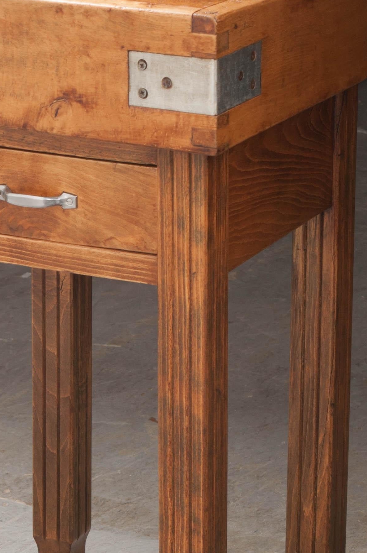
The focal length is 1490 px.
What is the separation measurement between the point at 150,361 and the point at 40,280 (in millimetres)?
921

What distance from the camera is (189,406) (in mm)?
1471

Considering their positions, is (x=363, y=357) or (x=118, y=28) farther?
(x=363, y=357)

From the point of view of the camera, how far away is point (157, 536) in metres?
2.17

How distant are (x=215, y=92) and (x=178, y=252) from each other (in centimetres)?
17

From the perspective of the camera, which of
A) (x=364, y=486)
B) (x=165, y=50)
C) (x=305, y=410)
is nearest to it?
(x=165, y=50)

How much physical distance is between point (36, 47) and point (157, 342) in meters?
1.10

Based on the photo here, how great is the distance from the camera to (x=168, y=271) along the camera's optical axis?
1429 millimetres

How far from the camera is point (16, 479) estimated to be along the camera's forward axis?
230 cm

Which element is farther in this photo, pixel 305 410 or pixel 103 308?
pixel 103 308

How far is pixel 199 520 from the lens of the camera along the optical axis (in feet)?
4.93

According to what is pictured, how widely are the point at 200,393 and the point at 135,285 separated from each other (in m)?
1.60

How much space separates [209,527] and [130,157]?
0.39 meters

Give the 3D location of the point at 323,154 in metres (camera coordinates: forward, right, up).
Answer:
(1.65, 0.15, 0.14)

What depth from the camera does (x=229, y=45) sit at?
1340 millimetres

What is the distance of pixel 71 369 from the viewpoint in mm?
1877

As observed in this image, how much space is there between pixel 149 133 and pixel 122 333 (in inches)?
59.4

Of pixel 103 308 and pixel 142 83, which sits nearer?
pixel 142 83

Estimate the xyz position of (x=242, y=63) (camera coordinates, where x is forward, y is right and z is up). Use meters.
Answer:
(1.37, 0.05, 0.20)

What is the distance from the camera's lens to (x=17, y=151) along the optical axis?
147cm

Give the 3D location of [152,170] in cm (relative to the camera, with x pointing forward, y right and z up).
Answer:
(141, -3, 10)

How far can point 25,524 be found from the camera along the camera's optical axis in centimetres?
217

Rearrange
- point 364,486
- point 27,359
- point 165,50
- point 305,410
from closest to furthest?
1. point 165,50
2. point 305,410
3. point 364,486
4. point 27,359
